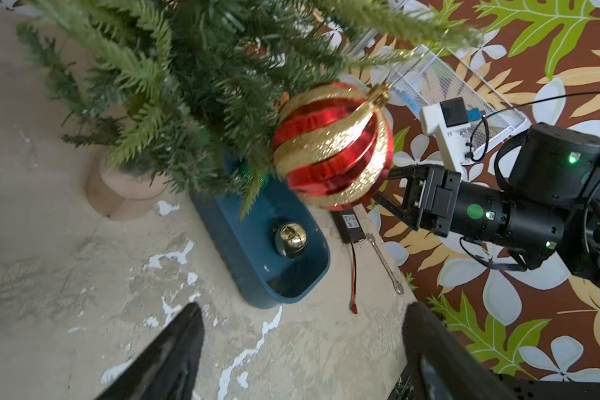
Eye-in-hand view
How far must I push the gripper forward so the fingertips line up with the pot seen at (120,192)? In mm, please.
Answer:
~197 millimeters
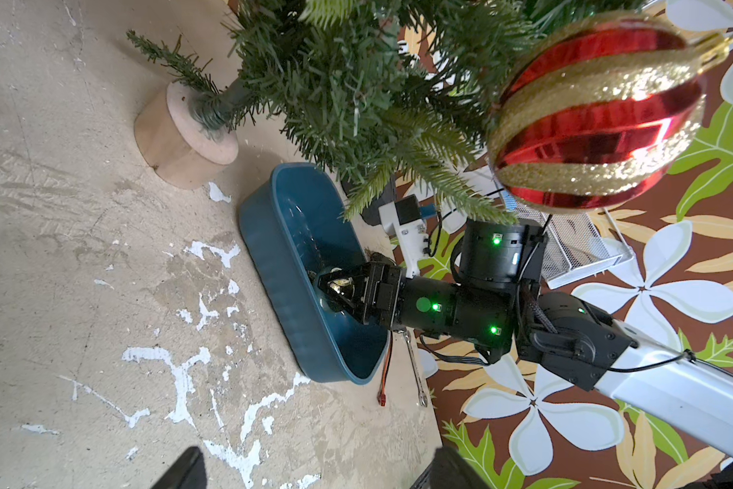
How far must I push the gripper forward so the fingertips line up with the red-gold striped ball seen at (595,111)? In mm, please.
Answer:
~73 millimeters
